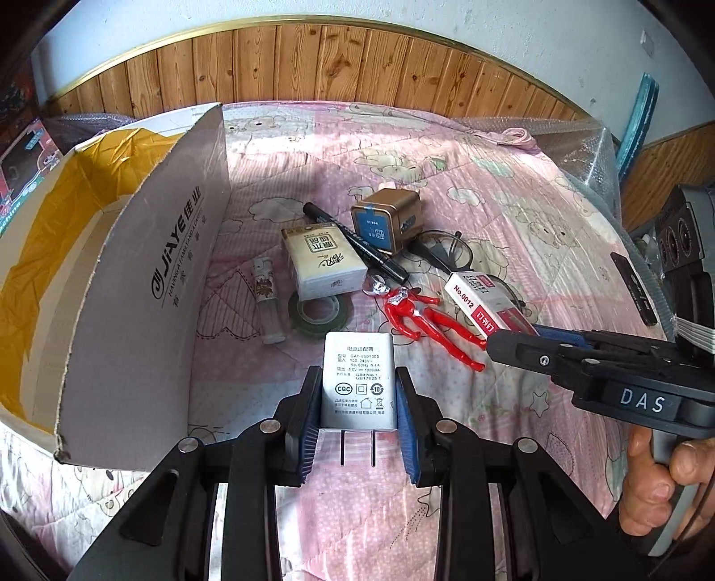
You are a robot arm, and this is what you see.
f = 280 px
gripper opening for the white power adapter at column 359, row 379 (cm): 3.0
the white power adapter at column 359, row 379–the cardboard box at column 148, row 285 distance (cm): 12.4
